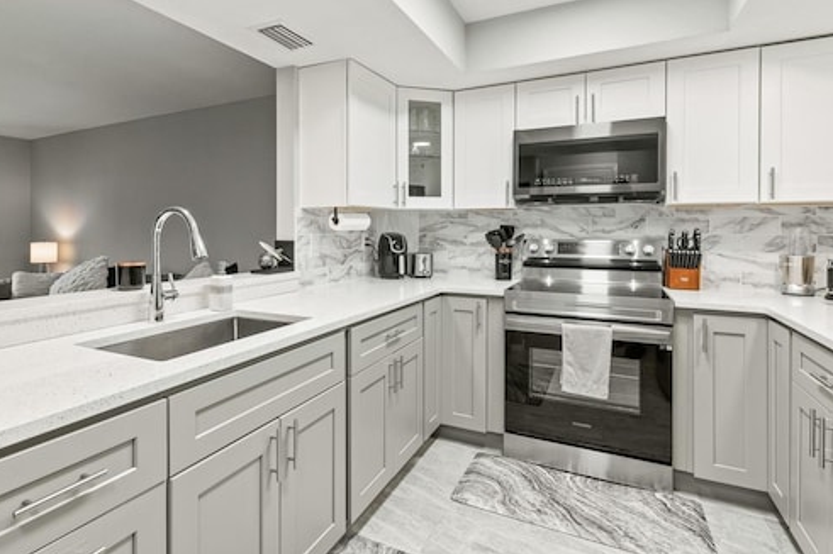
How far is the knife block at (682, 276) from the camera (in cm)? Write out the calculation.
Edge pixels: (664, 278), (700, 277)
Real size ≈ 19.6 cm
Size in the image = √((700 - 664)² + (278 - 277)²) = 36 px
Focal length ≈ 460 px
Depth = focal length · real size / size in the image = 460 · 19.6 / 36 = 250.4 cm
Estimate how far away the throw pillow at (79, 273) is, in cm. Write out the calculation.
Edge pixels: (49, 288), (107, 281)
Real size ≈ 24.5 cm
Size in the image = √((107 - 49)² + (288 - 281)²) = 58 px
Depth = focal length · real size / size in the image = 460 · 24.5 / 58 = 194.3 cm
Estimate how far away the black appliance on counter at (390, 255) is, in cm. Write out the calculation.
Edge pixels: (392, 232), (392, 278)
Real size ≈ 31.4 cm
Size in the image = 278 - 232 = 46 px
Depth = focal length · real size / size in the image = 460 · 31.4 / 46 = 314.0 cm
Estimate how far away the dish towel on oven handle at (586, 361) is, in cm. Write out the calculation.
Edge pixels: (587, 324), (587, 398)
Real size ≈ 36.4 cm
Size in the image = 398 - 324 = 74 px
Depth = focal length · real size / size in the image = 460 · 36.4 / 74 = 226.3 cm
